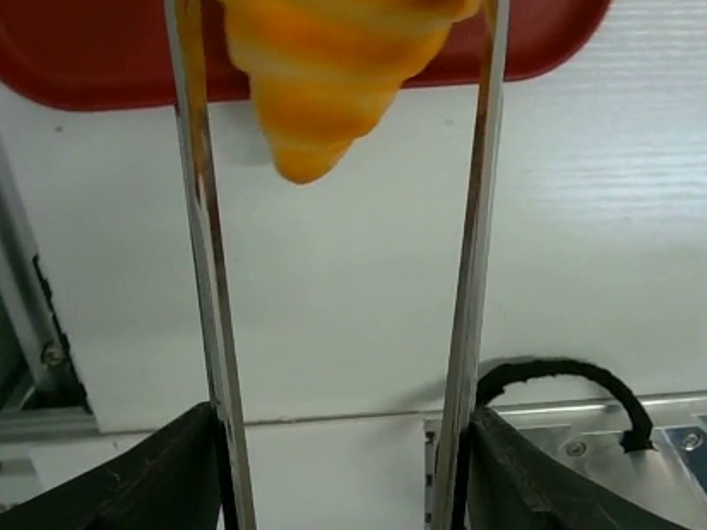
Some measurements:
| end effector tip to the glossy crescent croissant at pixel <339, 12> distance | 11.4 cm |
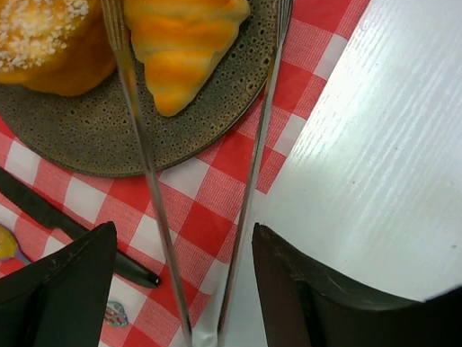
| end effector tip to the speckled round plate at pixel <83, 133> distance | 15.5 cm |
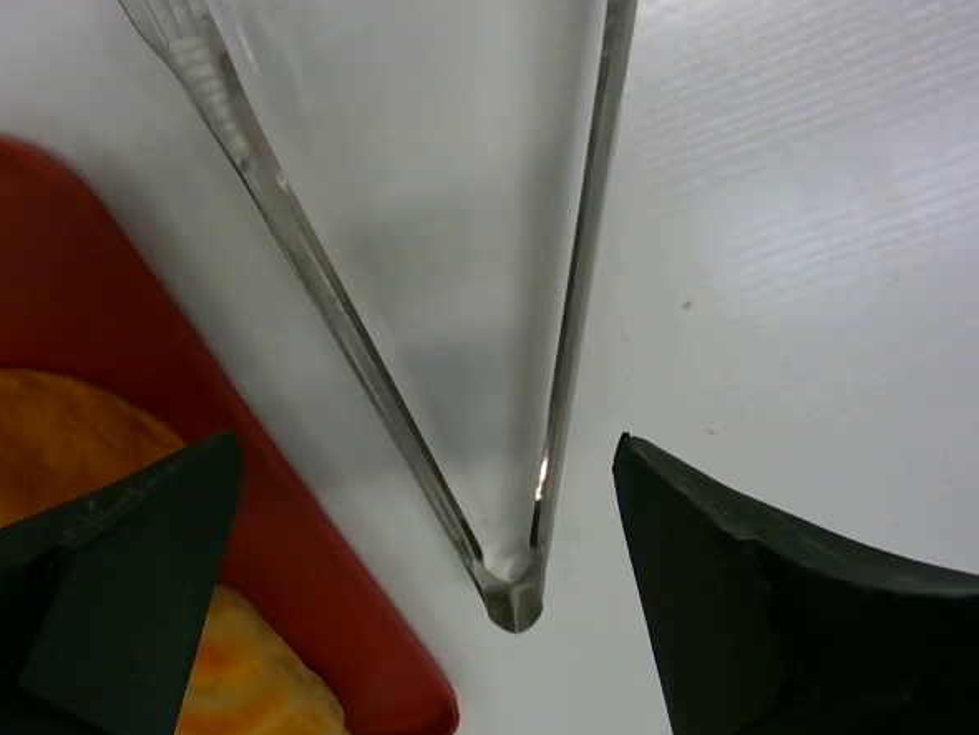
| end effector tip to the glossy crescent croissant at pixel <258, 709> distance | 17.9 cm |
